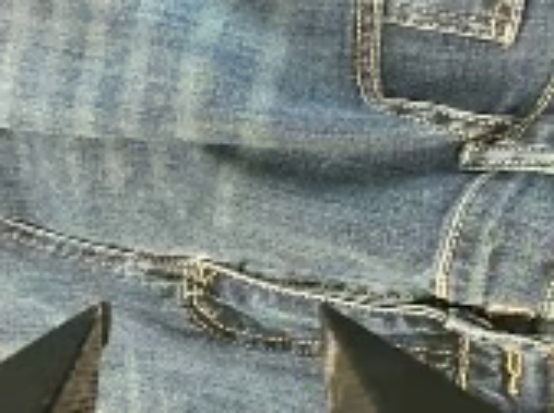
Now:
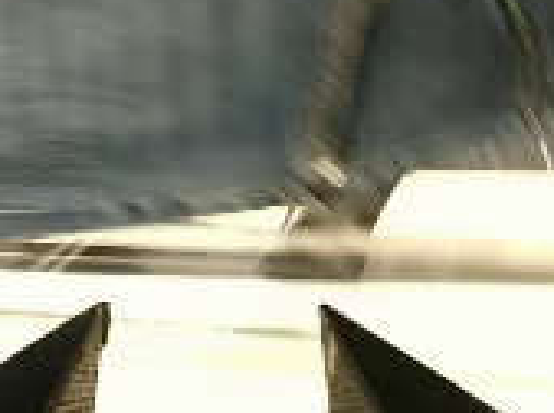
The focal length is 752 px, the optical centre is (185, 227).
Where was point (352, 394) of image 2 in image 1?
on the gripper
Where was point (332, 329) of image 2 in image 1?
on the gripper
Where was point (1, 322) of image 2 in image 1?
out of view
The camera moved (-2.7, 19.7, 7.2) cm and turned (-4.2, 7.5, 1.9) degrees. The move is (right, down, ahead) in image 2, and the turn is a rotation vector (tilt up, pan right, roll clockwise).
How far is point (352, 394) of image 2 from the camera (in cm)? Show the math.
In image 1: it moves with the camera, so can't triangulate
Depth by eye ≈ 12.5 cm
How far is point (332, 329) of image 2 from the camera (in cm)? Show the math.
In image 1: it moves with the camera, so can't triangulate
Depth by eye ≈ 14.4 cm
